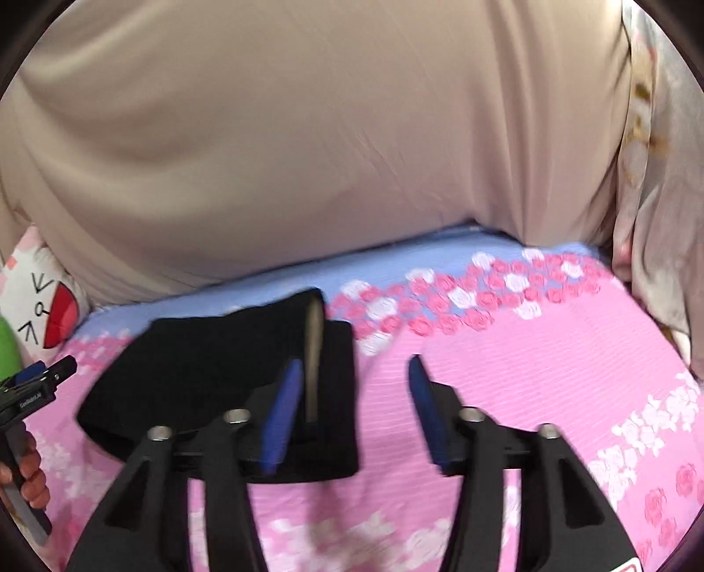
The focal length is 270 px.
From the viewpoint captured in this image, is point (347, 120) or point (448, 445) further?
point (347, 120)

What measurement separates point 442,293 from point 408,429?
17.3 cm

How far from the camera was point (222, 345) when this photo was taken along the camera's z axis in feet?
0.860

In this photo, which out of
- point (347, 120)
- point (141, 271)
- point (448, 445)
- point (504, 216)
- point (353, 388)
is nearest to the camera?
point (448, 445)

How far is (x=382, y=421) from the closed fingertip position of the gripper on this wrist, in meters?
0.082

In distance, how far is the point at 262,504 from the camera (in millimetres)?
147

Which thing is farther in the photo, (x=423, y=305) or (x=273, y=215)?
(x=273, y=215)

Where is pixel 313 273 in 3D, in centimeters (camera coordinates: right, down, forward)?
(-6.6, -3.0, 40.5)

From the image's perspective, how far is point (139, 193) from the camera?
0.922 feet

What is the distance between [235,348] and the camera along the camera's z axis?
25.7cm

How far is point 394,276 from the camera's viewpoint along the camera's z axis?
1.155ft

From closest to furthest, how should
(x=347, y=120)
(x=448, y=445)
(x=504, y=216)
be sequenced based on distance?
(x=448, y=445)
(x=347, y=120)
(x=504, y=216)

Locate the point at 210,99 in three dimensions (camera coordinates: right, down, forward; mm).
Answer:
(-173, -228, 225)

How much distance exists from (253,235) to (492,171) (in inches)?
13.75

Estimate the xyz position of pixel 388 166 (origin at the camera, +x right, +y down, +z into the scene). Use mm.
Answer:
(41, -166, 329)

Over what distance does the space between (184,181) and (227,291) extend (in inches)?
7.62

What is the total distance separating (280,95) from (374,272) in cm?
26.1

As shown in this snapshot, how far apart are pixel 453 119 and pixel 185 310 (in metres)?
0.490

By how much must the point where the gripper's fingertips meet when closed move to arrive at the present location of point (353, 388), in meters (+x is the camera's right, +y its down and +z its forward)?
(-0.004, 0.042, 0.087)

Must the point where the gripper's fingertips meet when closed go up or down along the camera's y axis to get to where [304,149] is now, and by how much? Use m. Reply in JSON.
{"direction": "up", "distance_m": 0.211}

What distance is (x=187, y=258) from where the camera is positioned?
40.0 centimetres

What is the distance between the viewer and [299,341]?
0.823ft

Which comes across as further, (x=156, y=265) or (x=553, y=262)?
(x=156, y=265)

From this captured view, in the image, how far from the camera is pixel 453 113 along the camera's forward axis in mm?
264

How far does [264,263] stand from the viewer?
0.429m

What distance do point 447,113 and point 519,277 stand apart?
0.224 metres

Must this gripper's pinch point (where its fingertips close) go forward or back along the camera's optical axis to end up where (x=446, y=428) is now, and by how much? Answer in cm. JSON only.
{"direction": "back", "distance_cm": 5.5}
